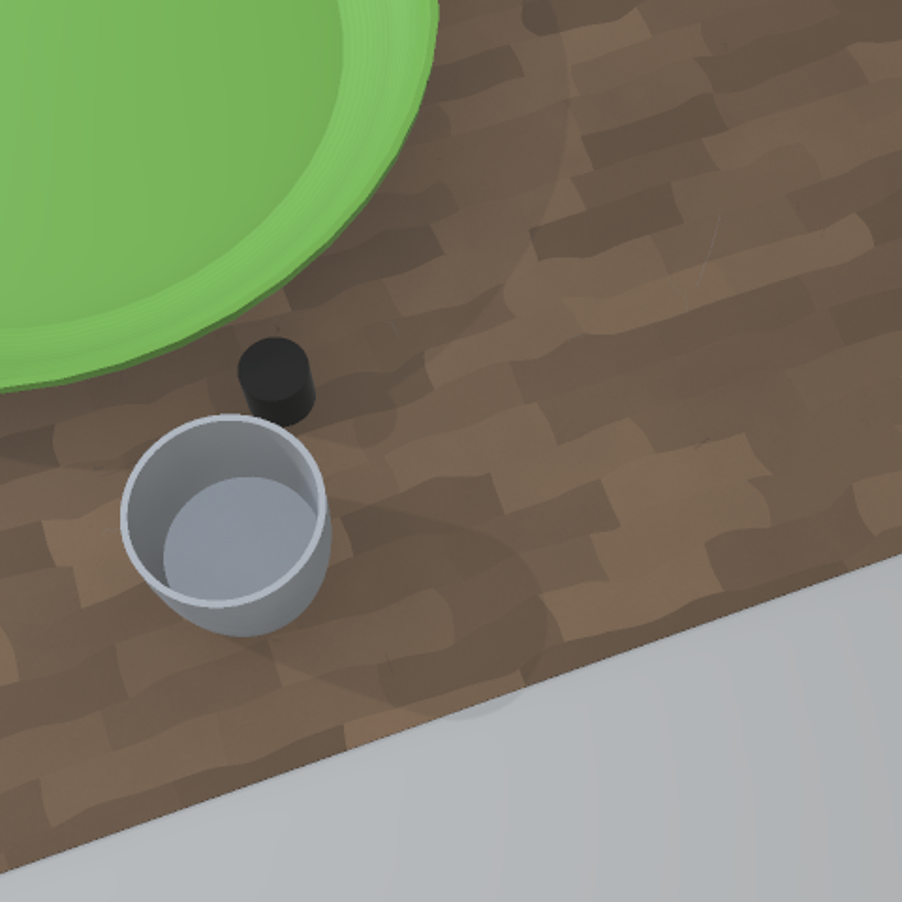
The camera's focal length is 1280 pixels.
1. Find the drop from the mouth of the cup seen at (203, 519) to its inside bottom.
0.030 m
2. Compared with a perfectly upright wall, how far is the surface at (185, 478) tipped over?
5 deg
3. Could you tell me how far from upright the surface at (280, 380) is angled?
90 deg
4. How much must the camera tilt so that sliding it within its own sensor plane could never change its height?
23 deg
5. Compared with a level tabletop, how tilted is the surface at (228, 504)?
0 deg
